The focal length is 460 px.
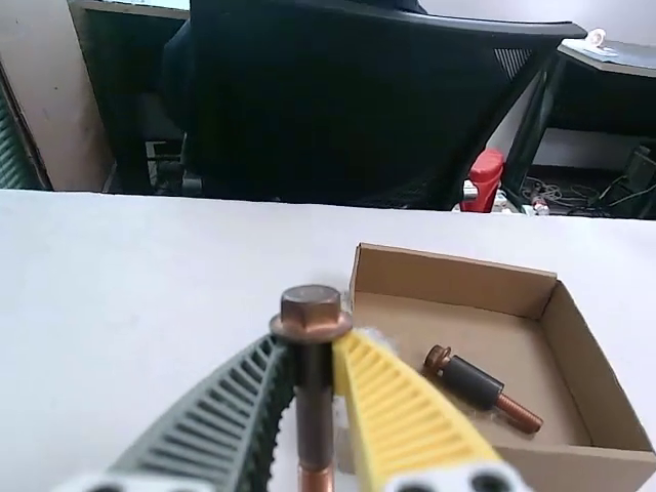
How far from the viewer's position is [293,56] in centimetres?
51.5

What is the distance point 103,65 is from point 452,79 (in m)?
1.002

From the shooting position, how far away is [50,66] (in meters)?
0.904

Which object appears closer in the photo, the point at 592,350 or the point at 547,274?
the point at 592,350

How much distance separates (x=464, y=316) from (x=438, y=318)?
0.022 meters

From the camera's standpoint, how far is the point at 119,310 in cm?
31.4

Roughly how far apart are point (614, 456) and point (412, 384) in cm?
18.6

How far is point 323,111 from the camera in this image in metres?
0.574

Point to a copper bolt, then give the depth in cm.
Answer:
(310,308), 11.3 cm

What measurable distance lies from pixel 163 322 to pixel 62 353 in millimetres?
60

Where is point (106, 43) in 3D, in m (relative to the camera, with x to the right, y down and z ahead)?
(-0.590, -0.542, 1.230)

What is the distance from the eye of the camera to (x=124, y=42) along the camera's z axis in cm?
123.8

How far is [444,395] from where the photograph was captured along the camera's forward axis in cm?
28.5

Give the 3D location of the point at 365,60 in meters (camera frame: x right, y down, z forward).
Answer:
(0.041, -0.213, 0.528)

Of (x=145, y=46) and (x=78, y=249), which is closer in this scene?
(x=78, y=249)

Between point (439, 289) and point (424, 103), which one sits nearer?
point (439, 289)

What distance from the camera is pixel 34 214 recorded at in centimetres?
39.3

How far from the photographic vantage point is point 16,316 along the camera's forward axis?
29.7 cm
